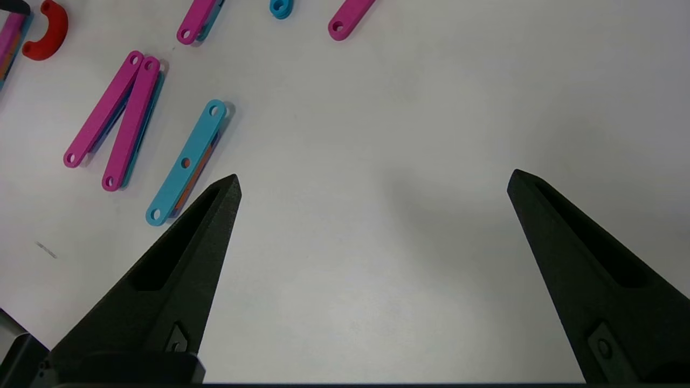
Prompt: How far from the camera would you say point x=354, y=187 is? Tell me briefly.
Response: Somewhere near 261 millimetres.

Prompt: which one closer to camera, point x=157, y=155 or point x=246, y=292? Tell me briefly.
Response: Point x=246, y=292.

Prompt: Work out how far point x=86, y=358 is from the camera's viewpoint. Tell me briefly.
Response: Depth: 60 millimetres.

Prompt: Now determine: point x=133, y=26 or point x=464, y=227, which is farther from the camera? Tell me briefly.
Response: Point x=133, y=26 is farther.

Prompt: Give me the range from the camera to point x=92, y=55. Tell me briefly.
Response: Roughly 361 millimetres.

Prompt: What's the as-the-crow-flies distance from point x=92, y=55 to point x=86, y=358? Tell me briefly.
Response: They're about 411 millimetres apart.

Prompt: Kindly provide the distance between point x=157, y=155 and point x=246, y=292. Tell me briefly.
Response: roughly 153 millimetres

